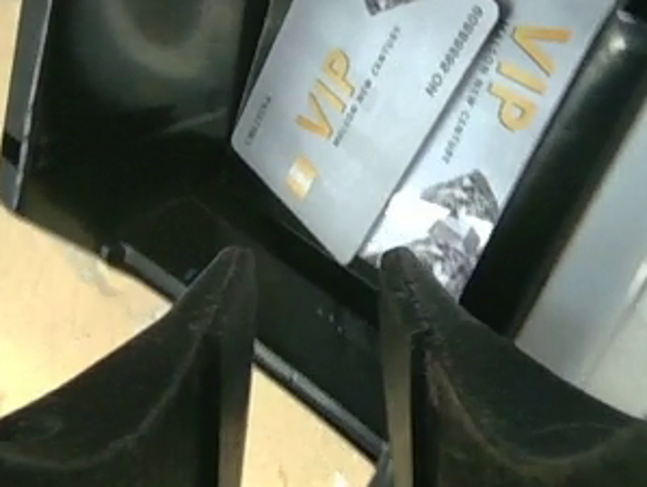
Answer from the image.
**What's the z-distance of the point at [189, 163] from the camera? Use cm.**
I'd estimate 24.7 cm.

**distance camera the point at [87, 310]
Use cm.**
About 33.1 cm from the camera.

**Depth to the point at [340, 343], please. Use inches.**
8.9 in.

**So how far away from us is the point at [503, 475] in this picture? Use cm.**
Estimated at 5.4 cm.

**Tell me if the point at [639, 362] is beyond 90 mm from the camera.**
yes

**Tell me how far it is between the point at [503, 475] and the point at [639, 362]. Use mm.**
Best guess: 168 mm.

